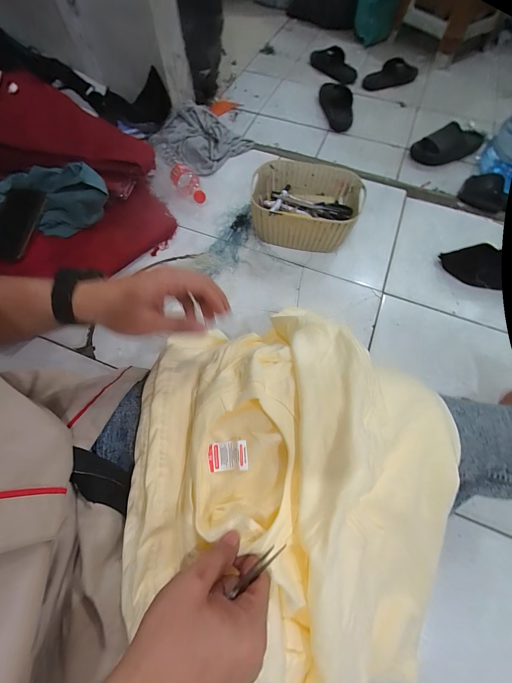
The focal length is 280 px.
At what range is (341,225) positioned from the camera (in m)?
0.596

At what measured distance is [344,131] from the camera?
1077 mm

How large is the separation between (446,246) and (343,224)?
31.4 centimetres

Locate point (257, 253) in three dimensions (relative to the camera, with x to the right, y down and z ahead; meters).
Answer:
(0.005, -0.223, 0.698)

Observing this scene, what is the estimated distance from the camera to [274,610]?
0.245 meters

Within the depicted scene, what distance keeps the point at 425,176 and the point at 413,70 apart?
0.596 meters

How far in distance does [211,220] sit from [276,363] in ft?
1.747

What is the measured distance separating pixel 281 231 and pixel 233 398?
465mm

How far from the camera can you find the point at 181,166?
753mm

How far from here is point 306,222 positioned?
1.971ft

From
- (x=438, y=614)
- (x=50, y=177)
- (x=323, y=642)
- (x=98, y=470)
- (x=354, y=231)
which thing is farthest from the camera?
(x=354, y=231)

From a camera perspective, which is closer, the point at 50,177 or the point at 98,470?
the point at 98,470

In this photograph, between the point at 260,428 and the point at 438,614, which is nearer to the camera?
the point at 260,428

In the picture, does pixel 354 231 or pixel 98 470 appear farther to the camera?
pixel 354 231

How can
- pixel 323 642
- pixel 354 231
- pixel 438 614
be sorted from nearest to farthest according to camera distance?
pixel 323 642, pixel 438 614, pixel 354 231

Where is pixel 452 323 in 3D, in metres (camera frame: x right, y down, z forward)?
(0.432, -0.039, 0.607)

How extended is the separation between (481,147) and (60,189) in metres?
1.306

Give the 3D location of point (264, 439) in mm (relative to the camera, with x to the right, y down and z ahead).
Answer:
(10, 110, 311)

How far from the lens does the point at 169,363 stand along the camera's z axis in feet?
1.182

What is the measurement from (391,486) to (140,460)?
288 millimetres

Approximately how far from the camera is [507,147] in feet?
3.071

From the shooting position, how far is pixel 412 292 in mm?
651

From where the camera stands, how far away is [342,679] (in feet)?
0.867
